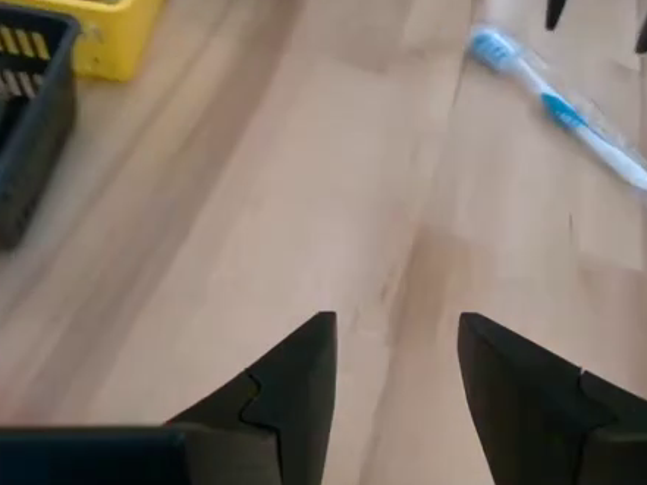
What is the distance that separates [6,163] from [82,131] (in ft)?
0.26

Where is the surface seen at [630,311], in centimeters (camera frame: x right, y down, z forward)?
(16.8, 3.8, 24.7)

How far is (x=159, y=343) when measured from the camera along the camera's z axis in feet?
0.69

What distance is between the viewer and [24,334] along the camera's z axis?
206 millimetres

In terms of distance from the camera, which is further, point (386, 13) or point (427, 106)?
point (386, 13)

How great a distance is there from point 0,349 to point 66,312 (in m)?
0.03

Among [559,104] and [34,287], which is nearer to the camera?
[34,287]

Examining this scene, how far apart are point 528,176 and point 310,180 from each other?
0.14 m

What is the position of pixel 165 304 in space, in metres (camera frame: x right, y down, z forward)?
(-0.071, 0.028, 0.220)

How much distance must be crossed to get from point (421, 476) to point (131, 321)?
0.468 ft

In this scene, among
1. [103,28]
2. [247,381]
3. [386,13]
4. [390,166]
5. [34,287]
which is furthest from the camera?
[386,13]

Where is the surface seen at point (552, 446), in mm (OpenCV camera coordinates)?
(32, 28, 63)

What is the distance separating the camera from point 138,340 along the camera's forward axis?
0.21 meters

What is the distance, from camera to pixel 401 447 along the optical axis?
200 mm

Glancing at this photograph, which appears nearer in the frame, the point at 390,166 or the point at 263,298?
the point at 263,298

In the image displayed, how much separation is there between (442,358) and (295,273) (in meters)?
0.08

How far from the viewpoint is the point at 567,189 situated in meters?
0.28

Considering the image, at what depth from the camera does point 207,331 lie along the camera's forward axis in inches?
8.51

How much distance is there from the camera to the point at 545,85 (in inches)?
12.53

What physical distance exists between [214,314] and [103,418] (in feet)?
0.20

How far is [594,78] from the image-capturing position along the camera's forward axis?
343 mm

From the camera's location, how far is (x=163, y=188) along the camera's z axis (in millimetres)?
251

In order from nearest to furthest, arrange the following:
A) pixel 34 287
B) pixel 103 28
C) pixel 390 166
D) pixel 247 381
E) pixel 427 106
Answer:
pixel 247 381 < pixel 34 287 < pixel 103 28 < pixel 390 166 < pixel 427 106
